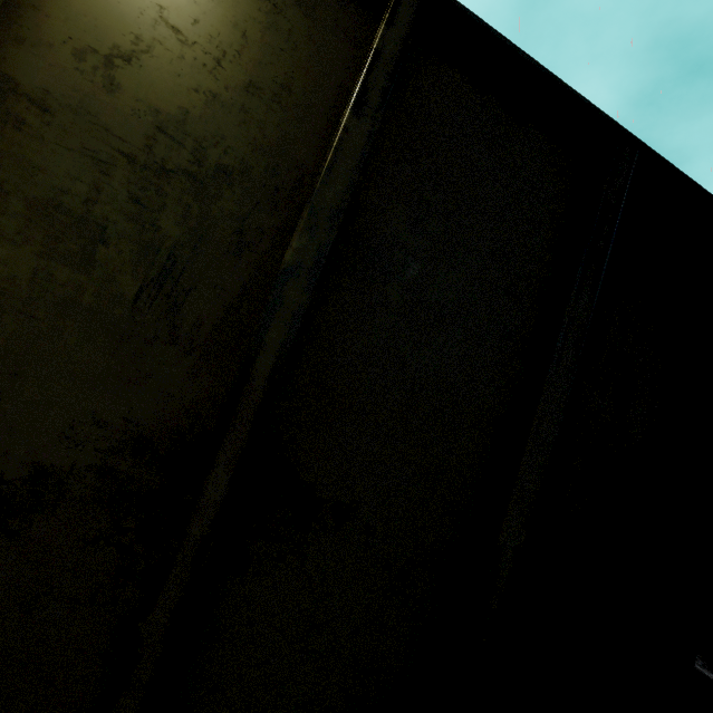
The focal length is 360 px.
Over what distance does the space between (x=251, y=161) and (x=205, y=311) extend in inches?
21.6

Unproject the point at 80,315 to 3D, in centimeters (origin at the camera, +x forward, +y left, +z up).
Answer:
(108, 84, 13)

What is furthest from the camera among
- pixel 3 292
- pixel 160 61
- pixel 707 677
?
pixel 707 677

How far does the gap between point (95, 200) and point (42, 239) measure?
0.62 ft

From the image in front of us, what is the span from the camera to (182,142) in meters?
1.18

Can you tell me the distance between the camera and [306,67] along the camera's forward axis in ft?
4.27

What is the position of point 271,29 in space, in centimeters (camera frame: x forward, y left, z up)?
(127, 30, 116)

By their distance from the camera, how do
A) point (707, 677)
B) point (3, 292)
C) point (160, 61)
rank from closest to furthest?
point (3, 292) → point (160, 61) → point (707, 677)

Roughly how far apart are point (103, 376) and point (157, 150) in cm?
75

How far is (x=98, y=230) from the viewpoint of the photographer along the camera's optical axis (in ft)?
3.62

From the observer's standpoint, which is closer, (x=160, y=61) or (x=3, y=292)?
(x=3, y=292)

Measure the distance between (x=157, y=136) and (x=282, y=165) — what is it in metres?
0.40

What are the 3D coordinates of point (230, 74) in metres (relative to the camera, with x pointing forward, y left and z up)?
(1.22, 0.43, 0.97)

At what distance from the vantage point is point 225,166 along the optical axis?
121 centimetres

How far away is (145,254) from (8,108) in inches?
21.2

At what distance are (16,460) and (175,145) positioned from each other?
3.53ft

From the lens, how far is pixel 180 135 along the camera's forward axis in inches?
46.3

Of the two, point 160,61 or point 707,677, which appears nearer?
point 160,61

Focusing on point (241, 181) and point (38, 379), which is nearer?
point (38, 379)

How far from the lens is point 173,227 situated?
1164 mm

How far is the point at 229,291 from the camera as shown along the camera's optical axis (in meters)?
1.21

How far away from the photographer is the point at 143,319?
113cm

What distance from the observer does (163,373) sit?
1.15 m
